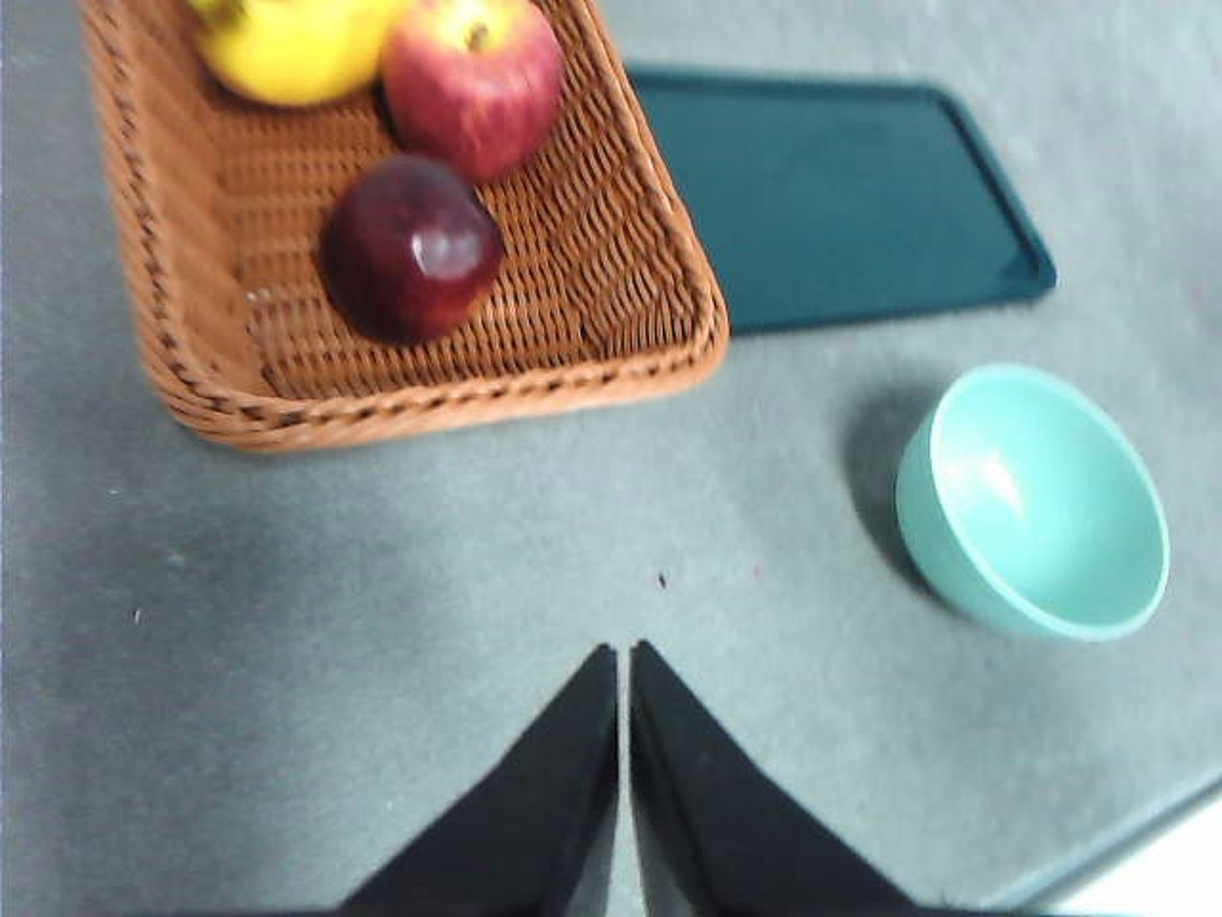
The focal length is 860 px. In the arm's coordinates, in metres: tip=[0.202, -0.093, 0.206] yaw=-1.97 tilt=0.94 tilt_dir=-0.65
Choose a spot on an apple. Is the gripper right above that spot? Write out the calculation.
Apple: at (474, 81)
Going straight down, the gripper lands at: (444, 845)
Gap right in the image: about -0.027 m (measured parallel to the ground, though from here the point appears right of the landing spot)
Gap up in the image: about 0.247 m
Image right, in the arm's axes = (cos(yaw), sin(yaw)) = (cos(-1.97), sin(-1.97)) = (-0.389, -0.921)
Image up, in the arm's axes = (-sin(yaw), cos(yaw)) = (0.921, -0.389)
Move = gap right * image right + gap up * image up = -0.027 * (-0.389, -0.921) + 0.247 * (0.921, -0.389) = (0.238, -0.071) m
Goal = tip + move = (0.202, -0.093) + (0.238, -0.071) = (0.440, -0.164) m
Length of the move = sqrt(0.238^2 + (-0.071)^2) = 0.248 m
Lined up (within 0.02 m)? 0.248 >= 0.02, so no
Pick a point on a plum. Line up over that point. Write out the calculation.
Plum: at (411, 251)
Going straight down, the gripper lands at: (444, 845)
Gap right in the image: about -0.039 m
Gap up in the image: about 0.170 m
Image right, in the arm's axes = (cos(yaw), sin(yaw)) = (cos(-1.97), sin(-1.97)) = (-0.389, -0.921)
Image up, in the arm's axes = (-sin(yaw), cos(yaw)) = (0.921, -0.389)
Move = gap right * image right + gap up * image up = -0.039 * (-0.389, -0.921) + 0.170 * (0.921, -0.389) = (0.172, -0.030) m
Goal = tip + move = (0.202, -0.093) + (0.172, -0.030) = (0.374, -0.123) m
Length of the move = sqrt(0.172^2 + (-0.030)^2) = 0.175 m
Lined up already (within 0.02 m)? 0.175 >= 0.02, so no
